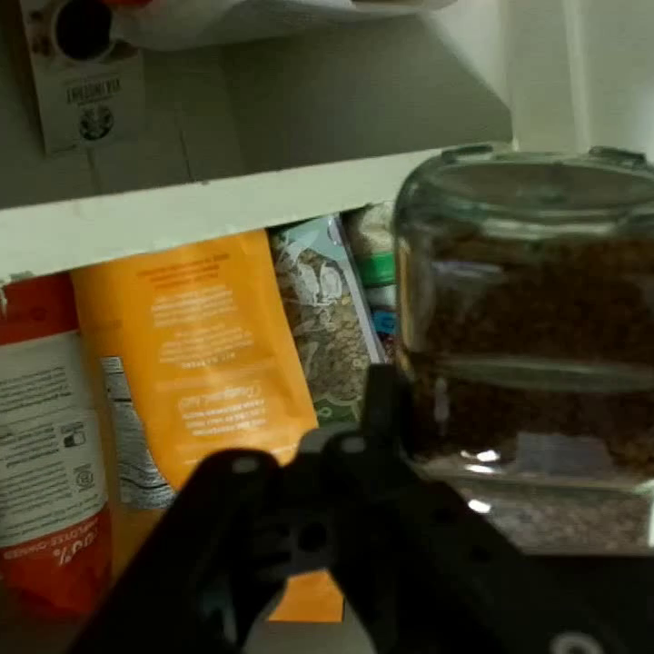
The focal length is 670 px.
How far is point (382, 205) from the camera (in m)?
0.338
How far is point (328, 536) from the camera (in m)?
0.117
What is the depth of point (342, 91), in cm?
51.1
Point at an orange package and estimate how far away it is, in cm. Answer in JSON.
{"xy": [179, 307], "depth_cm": 26.5}
